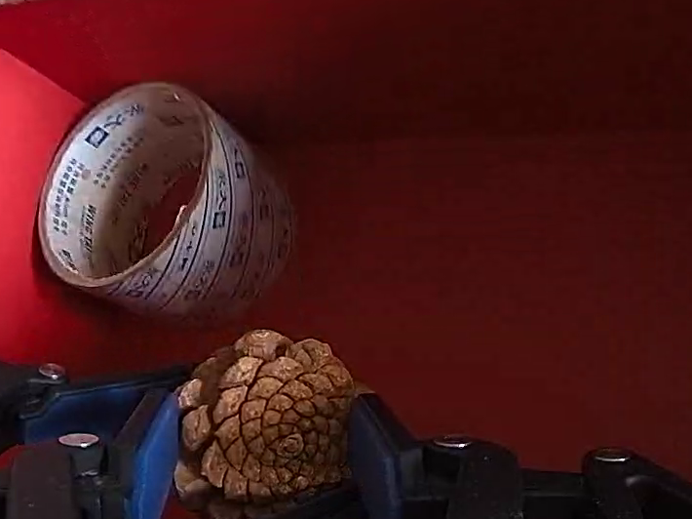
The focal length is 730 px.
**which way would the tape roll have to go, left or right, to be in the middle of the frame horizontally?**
right

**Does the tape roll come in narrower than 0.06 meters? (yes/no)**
No.

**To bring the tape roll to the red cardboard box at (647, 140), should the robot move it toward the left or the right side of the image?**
right

